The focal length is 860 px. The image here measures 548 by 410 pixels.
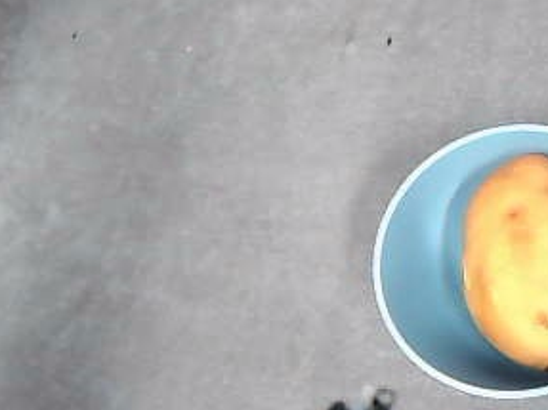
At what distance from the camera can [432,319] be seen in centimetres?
38.4

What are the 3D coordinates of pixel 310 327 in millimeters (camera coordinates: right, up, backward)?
(18, -63, -437)

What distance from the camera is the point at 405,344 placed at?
1.161 ft

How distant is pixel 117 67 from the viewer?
55.0cm

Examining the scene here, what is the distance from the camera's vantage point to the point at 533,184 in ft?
1.16

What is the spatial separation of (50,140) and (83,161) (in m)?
0.03

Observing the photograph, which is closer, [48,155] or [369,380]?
[369,380]

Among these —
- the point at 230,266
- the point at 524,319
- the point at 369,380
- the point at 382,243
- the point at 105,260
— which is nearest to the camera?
the point at 524,319

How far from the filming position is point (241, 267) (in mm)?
465

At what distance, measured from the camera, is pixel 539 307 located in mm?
340

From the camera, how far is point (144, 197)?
0.51 metres

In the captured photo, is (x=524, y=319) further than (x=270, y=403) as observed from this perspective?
No

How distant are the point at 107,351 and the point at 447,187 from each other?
0.695 feet

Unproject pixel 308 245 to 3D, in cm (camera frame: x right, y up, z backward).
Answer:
(1.8, -2.1, -45.4)

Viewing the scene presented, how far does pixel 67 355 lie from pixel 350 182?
0.19m

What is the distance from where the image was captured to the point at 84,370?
0.48 metres

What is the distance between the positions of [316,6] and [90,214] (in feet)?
0.59

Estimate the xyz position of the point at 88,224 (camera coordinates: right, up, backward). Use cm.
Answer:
(-10.7, -1.2, -51.7)

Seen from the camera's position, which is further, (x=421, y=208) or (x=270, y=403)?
(x=270, y=403)

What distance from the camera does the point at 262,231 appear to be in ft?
1.54

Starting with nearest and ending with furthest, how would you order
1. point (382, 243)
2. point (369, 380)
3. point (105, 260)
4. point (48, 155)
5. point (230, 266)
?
1. point (382, 243)
2. point (369, 380)
3. point (230, 266)
4. point (105, 260)
5. point (48, 155)

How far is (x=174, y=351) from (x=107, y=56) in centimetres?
20.0
